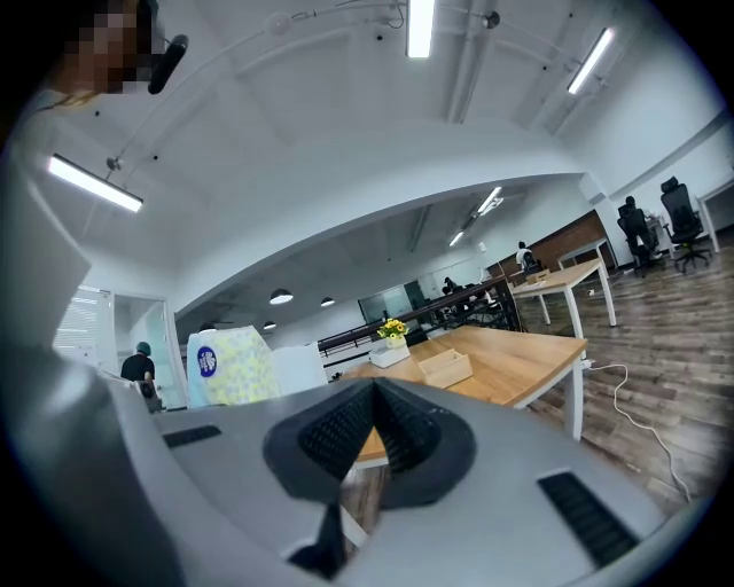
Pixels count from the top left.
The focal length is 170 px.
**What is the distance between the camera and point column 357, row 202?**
Point column 357, row 202 lies at roughly 1.83 m from the camera.

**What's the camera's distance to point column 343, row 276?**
The distance between the camera and point column 343, row 276 comes out to 7.15 m.

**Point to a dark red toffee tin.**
There isn't a dark red toffee tin in this view.

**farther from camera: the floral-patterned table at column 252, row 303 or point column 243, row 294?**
I don't see any floral-patterned table in this image.

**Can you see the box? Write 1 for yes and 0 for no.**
1

